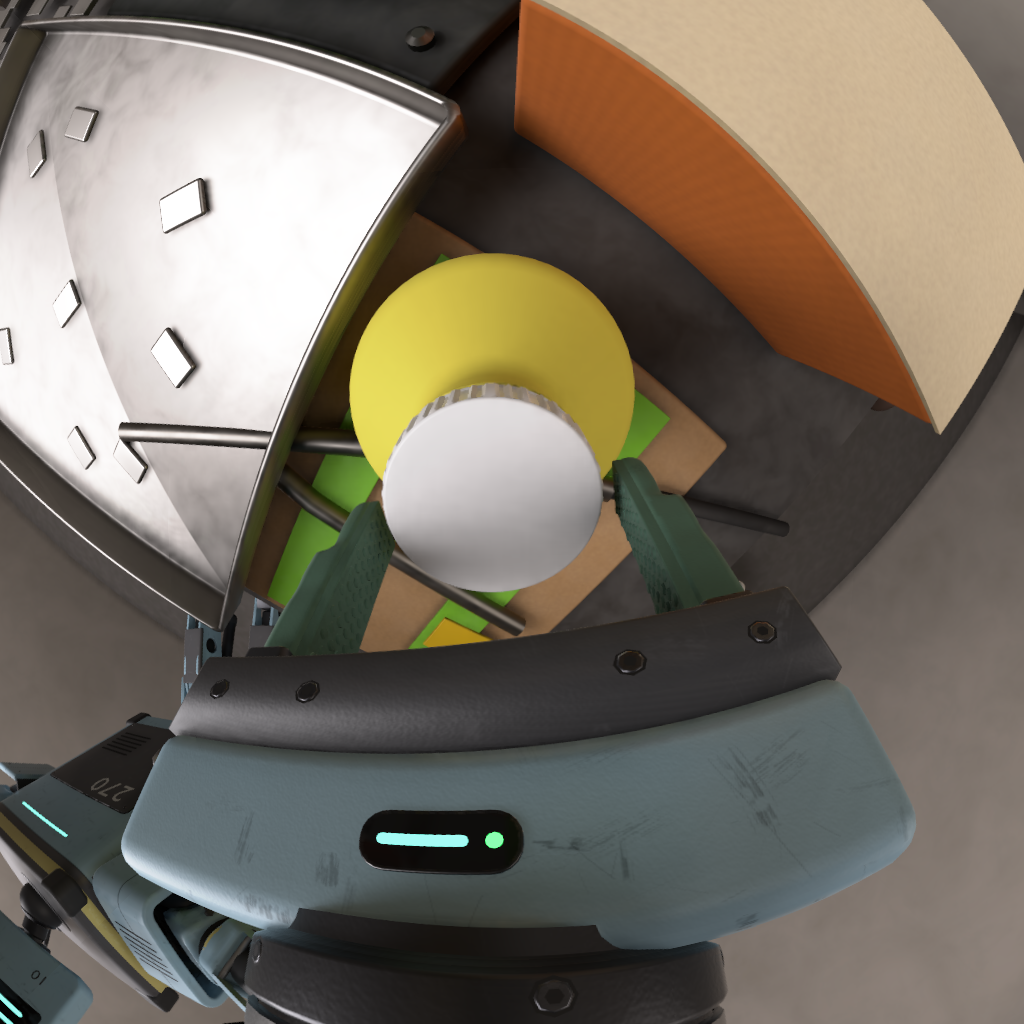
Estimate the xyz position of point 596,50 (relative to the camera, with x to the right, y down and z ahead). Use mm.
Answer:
(37, -204, 113)

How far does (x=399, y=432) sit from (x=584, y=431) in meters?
0.08

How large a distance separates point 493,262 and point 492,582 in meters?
0.15

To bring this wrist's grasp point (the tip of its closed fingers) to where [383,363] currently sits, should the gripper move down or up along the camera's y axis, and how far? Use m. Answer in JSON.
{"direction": "up", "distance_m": 0.065}

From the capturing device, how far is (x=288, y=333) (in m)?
0.32

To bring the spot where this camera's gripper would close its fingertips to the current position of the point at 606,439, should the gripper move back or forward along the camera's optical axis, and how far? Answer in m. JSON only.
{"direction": "forward", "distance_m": 0.054}

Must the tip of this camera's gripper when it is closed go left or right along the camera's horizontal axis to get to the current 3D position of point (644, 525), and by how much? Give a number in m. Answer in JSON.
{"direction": "right", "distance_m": 0.039}

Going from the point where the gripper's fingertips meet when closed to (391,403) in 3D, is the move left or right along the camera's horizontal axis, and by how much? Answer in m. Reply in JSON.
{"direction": "left", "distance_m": 0.047}

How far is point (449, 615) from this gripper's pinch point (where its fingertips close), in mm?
396

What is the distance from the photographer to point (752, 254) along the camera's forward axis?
0.732 ft

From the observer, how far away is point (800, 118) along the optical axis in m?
0.11

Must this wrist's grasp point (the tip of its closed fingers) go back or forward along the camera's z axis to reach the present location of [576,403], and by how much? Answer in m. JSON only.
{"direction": "forward", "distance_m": 0.023}

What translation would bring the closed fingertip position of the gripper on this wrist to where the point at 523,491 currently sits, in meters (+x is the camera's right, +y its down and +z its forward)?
(0.008, -0.003, -0.027)

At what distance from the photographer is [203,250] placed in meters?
0.27

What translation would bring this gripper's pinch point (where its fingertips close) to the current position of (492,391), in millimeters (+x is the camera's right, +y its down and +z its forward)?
(0, -30, -37)

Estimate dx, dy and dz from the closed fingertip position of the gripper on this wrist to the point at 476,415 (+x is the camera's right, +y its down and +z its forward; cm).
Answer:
(-0.4, -2.3, -3.9)

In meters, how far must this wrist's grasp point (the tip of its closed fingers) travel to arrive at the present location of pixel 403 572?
0.34

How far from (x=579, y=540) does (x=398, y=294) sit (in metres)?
0.15

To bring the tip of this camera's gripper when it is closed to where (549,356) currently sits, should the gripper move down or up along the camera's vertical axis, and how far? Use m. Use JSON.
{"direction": "up", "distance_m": 0.060}

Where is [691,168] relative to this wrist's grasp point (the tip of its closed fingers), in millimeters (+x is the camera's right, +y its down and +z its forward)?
(104, -187, 22)
